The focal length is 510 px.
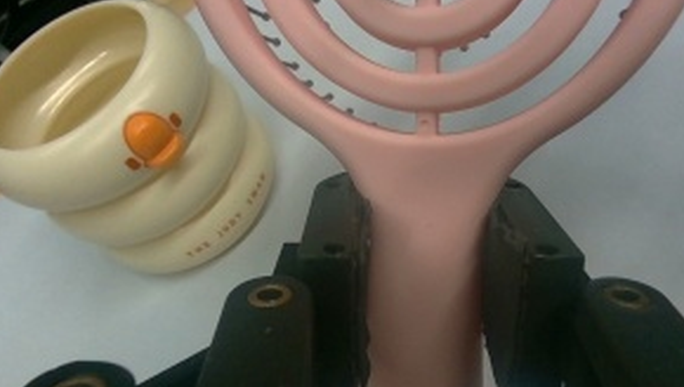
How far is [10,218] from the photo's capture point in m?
0.337

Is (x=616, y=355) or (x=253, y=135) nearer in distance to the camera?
(x=616, y=355)

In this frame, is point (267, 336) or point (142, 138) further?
point (142, 138)

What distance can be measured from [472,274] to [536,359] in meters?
0.019

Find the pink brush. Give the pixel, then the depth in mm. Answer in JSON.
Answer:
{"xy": [425, 208], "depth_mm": 90}

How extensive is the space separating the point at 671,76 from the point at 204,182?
0.717ft

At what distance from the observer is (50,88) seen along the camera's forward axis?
0.244 meters

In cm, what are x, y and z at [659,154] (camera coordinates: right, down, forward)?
(13.7, -1.7, 21.3)

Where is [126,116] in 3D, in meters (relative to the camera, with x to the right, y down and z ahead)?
(-0.078, -0.028, 0.190)

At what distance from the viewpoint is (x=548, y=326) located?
7.5cm

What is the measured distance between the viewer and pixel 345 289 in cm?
7.7

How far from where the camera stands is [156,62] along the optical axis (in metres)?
0.200

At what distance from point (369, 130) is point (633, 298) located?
0.049 m

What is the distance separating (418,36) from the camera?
8.4 centimetres

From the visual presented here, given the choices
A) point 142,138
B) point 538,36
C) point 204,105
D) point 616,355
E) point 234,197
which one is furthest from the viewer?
point 234,197

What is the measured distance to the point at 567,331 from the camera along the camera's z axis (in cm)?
7.5

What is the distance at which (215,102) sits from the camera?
229 mm

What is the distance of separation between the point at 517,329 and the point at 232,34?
68mm

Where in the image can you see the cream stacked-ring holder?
[123, 138]
